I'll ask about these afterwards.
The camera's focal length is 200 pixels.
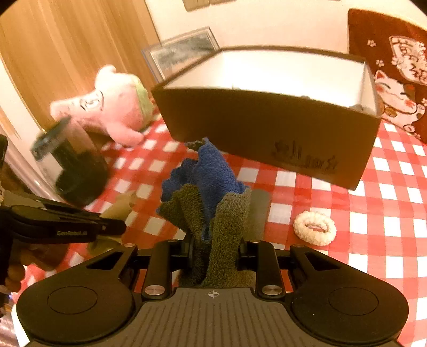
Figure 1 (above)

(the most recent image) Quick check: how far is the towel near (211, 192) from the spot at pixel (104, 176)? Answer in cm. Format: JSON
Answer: {"result_cm": 31.5}
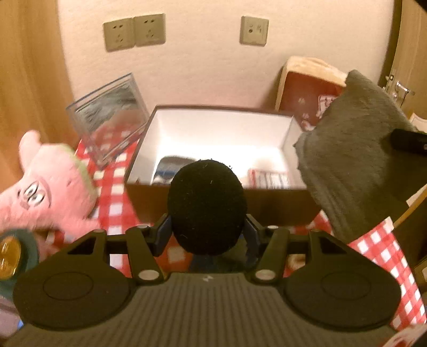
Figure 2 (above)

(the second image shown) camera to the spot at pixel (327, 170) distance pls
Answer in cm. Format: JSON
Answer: {"result_cm": 17.5}
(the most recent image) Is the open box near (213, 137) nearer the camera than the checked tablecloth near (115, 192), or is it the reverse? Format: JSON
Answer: {"result": "checked tablecloth"}
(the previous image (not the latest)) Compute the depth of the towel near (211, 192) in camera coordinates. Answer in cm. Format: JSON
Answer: {"result_cm": 11.8}
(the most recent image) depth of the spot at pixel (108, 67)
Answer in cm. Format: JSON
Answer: {"result_cm": 46.7}
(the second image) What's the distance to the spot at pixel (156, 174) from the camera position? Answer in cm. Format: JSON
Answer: {"result_cm": 42.0}
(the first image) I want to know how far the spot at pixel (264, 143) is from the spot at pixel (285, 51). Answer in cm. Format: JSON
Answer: {"result_cm": 25.3}
